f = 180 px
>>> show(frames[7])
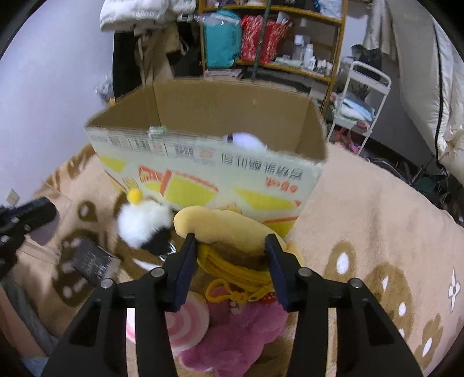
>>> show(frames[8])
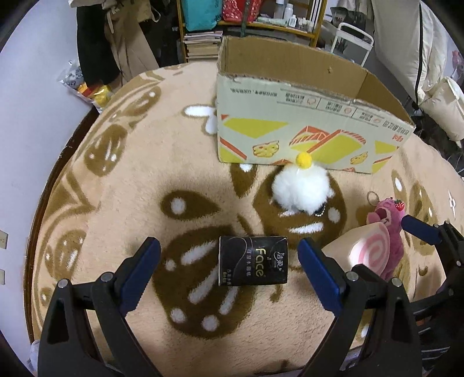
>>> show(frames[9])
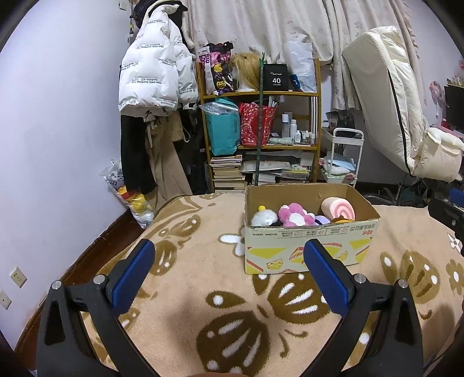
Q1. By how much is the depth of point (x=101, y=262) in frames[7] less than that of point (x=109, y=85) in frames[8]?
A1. 504 millimeters

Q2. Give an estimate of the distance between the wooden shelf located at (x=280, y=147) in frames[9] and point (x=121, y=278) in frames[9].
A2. Around 1040 millimeters

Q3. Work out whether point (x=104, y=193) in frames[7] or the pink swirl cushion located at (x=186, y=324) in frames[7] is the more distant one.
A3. Point (x=104, y=193) in frames[7]

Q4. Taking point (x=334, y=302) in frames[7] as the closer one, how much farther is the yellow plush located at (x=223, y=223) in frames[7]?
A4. Around 64 millimeters

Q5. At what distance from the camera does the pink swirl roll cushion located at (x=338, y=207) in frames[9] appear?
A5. Around 312 millimeters

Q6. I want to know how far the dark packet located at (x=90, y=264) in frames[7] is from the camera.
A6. Around 147 millimeters

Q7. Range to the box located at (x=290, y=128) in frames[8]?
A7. Around 151 millimeters

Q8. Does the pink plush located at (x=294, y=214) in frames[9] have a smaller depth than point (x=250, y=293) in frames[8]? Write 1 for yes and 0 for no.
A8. 0

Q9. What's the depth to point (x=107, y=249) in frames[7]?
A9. Around 179 millimeters

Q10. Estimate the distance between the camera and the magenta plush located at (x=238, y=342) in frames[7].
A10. Around 100 millimeters

